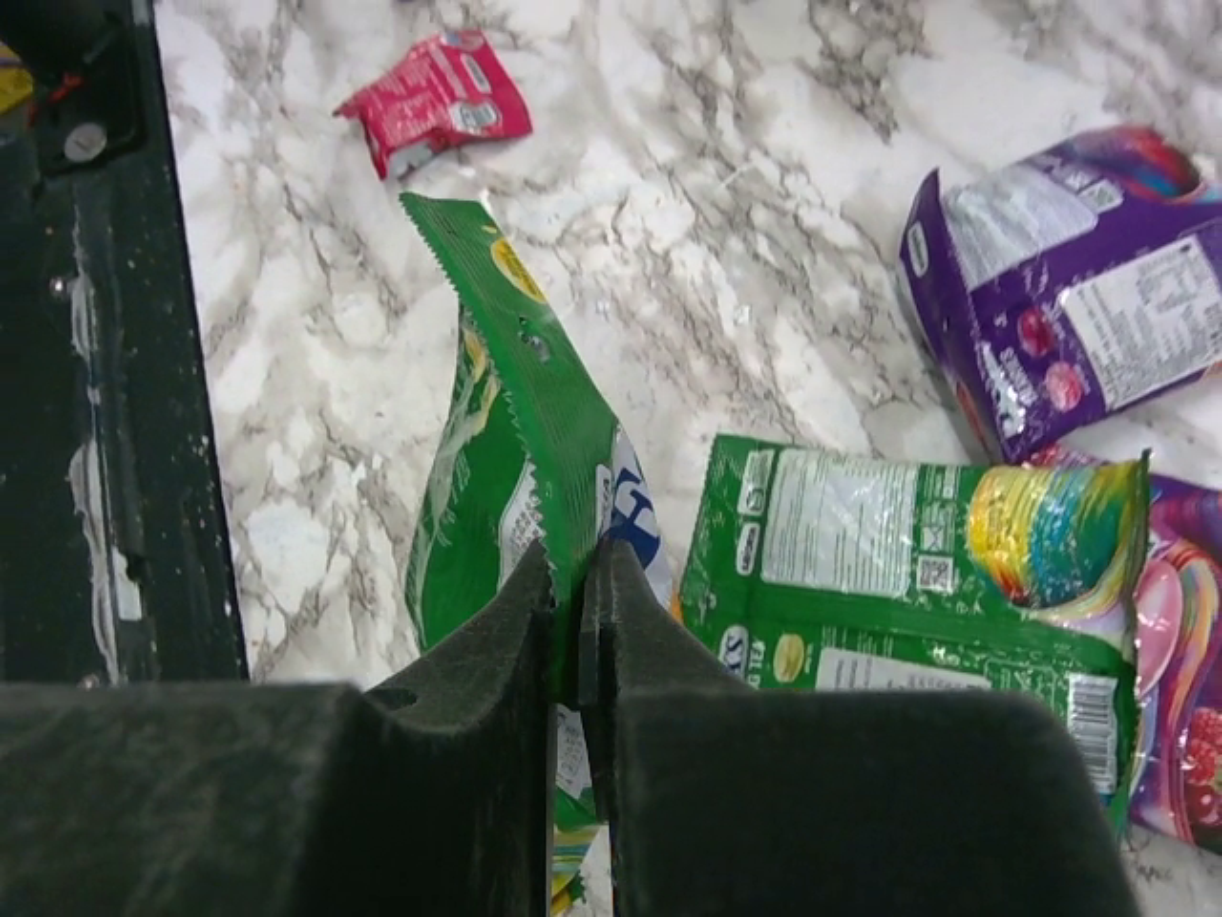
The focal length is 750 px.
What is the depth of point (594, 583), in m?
0.116
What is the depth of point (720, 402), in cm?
34.5
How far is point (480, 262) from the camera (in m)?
0.163
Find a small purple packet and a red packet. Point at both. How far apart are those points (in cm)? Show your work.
Small purple packet: pixel (1062, 276), depth ≈ 28.8 cm
Red packet: pixel (447, 96), depth ≈ 41.1 cm
Difference in the image plane ≈ 29.5 cm
Depth difference = 41.1 - 28.8 = 12.3 cm
Total distance = √(difference in the image plane² + depth difference²) = √(29.5² + 12.3²) = 32.0 cm
